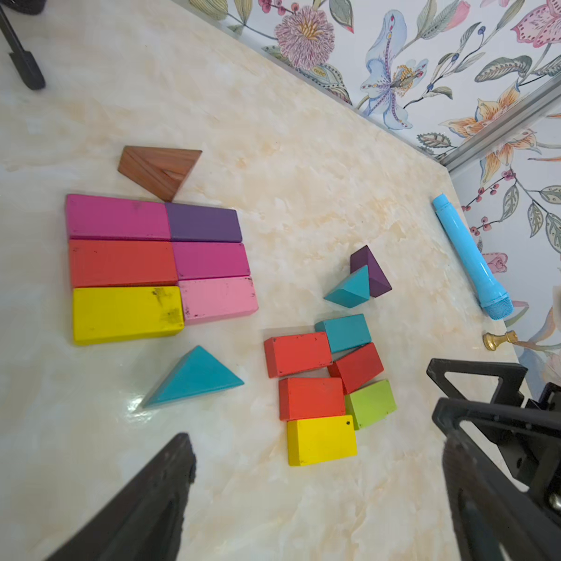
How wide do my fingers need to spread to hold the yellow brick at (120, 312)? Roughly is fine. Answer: 3 cm.
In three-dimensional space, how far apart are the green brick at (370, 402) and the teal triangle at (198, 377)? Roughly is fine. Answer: 17 cm.
